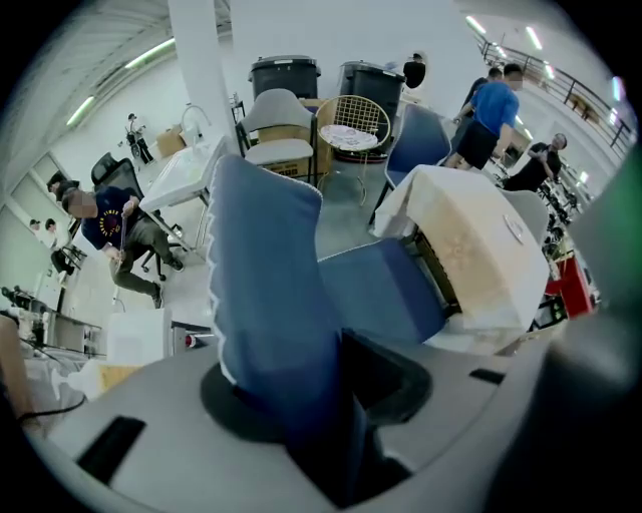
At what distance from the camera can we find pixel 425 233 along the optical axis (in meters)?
0.48

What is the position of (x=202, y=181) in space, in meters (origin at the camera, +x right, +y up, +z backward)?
(-0.599, 0.385, -0.621)

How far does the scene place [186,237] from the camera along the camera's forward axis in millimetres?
1326

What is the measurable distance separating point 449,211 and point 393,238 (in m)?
0.23

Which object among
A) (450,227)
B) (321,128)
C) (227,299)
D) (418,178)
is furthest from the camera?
(321,128)

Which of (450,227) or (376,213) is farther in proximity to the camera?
(376,213)

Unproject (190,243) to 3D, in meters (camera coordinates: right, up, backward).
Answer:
(-1.331, 0.125, -1.292)

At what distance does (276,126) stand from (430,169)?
42.67 inches

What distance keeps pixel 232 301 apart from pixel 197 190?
0.90 metres

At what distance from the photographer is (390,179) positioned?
739 millimetres

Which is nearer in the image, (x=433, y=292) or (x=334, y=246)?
(x=433, y=292)

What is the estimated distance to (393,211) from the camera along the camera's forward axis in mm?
601

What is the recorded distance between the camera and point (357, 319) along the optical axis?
0.40 m

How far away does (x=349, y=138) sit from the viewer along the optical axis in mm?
913

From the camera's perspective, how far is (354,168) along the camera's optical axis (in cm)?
149.9

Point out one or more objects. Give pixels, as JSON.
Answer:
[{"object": "blue backrest", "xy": [269, 291]}]

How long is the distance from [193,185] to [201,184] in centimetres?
4.3

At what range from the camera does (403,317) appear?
406mm
